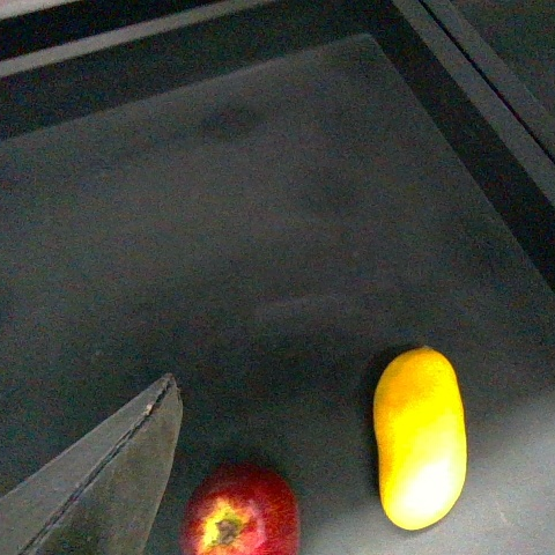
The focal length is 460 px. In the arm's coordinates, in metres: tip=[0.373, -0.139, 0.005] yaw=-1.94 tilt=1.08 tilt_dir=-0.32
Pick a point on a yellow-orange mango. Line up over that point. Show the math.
Yellow-orange mango: at (421, 437)
Spot straight below the gripper: (360, 508)
Error right in the picture ≈ 0.041 m
Error up in the picture ≈ 0.038 m
Picture right, in the arm's axes = (cos(yaw), sin(yaw)) = (cos(-1.94), sin(-1.94)) = (-0.361, -0.933)
Picture up, in the arm's axes = (-sin(yaw), cos(yaw)) = (0.933, -0.361)
Move = error right × picture right + error up × picture up = 0.041 × (-0.361, -0.933) + 0.038 × (0.933, -0.361) = (0.021, -0.052) m
New position = tip + move = (0.373, -0.139) + (0.021, -0.052) = (0.394, -0.191) m
Distance to move = √(0.021² + (-0.052)²) = 0.056 m
Lined up before the move (within 0.02 m)? 0.056 ≥ 0.02, so no
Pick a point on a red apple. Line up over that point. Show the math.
Red apple: at (243, 513)
Spot straight below the gripper: (360, 508)
Error right in the picture ≈ -0.068 m
Error up in the picture ≈ -0.009 m
Picture right, in the arm's axes = (cos(yaw), sin(yaw)) = (cos(-1.94), sin(-1.94)) = (-0.361, -0.933)
Picture up, in the arm's axes = (-sin(yaw), cos(yaw)) = (0.933, -0.361)
Move = error right × picture right + error up × picture up = -0.068 × (-0.361, -0.933) + (-0.009) × (0.933, -0.361) = (0.016, 0.067) m
New position = tip + move = (0.373, -0.139) + (0.016, 0.067) = (0.389, -0.072) m
Distance to move = √(0.016² + 0.067²) = 0.069 m
Lined up before the move (within 0.02 m)? 0.069 ≥ 0.02, so no
